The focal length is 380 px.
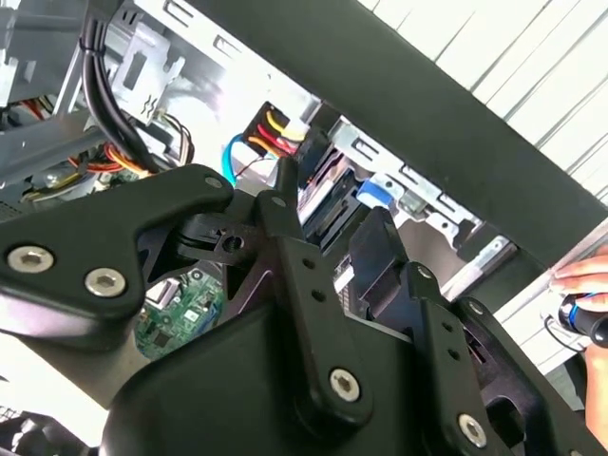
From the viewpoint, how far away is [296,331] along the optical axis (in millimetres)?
71

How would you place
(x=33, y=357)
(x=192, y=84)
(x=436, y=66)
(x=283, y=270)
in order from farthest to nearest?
(x=192, y=84) → (x=436, y=66) → (x=283, y=270) → (x=33, y=357)

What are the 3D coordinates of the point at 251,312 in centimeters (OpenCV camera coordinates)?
(-1.1, 1.8, 7.9)

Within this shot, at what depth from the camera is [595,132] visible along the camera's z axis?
1.035ft

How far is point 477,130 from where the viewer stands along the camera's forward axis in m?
0.150

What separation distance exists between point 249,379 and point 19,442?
383mm

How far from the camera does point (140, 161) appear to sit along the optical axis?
24.8cm

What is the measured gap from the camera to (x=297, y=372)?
66 mm

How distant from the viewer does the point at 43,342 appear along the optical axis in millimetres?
63

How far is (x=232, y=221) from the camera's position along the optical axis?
106 mm

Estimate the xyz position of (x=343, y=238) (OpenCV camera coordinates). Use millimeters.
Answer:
(21, 7, 198)

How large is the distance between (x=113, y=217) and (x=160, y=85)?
0.708ft

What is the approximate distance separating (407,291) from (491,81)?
26.7 centimetres

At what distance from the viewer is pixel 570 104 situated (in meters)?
0.307

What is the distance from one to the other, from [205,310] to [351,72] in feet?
1.057

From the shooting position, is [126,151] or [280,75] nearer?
[280,75]

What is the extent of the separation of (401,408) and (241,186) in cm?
30.2

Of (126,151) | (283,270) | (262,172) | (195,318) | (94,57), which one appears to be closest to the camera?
(283,270)

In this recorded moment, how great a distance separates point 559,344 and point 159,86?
46.6 cm

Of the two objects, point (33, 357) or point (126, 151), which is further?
point (126, 151)

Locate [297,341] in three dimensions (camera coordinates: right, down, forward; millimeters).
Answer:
(-1, 21, 69)

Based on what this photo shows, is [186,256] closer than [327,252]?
Yes

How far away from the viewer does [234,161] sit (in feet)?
1.130
